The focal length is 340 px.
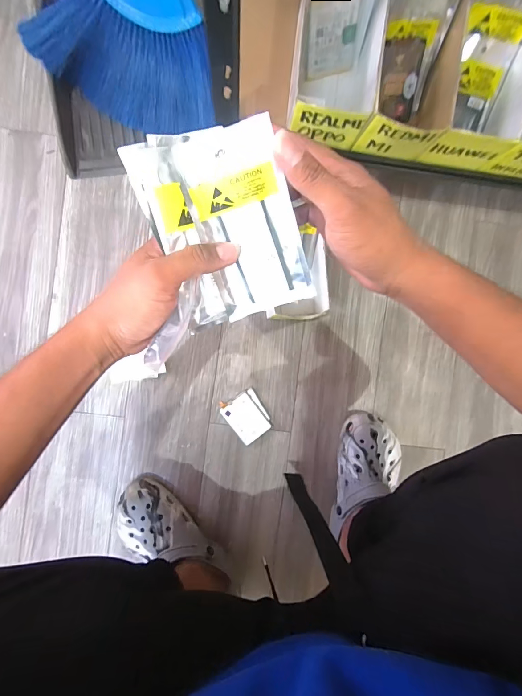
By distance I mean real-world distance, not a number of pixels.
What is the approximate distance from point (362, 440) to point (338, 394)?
0.092 m

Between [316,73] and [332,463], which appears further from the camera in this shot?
[332,463]

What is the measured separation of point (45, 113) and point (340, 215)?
0.630 metres

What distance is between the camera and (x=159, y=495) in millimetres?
593

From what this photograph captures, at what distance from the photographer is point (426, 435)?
662 millimetres

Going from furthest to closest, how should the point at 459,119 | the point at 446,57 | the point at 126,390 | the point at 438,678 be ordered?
the point at 126,390, the point at 459,119, the point at 446,57, the point at 438,678

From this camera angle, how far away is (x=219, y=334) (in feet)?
2.069

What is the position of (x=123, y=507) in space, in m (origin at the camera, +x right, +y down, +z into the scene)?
(-0.236, 0.273, 0.584)

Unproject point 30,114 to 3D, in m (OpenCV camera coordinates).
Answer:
(-0.397, -0.401, 0.585)

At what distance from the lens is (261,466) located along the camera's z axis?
63.4 cm

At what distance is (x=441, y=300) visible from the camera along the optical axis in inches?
9.98

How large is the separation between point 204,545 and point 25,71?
856mm

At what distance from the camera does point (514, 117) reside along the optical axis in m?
0.416

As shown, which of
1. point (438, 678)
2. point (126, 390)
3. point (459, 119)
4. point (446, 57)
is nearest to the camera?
point (438, 678)

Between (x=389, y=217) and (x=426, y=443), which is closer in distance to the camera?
(x=389, y=217)

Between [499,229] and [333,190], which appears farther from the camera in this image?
[499,229]

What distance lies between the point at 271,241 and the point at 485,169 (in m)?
0.396

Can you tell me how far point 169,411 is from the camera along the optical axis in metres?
0.626

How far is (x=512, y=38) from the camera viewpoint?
0.412m

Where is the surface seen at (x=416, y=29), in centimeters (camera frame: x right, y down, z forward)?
(18.7, -38.3, 41.0)

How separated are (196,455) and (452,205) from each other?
669mm

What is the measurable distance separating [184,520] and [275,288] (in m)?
0.485

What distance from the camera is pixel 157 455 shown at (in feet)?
2.049
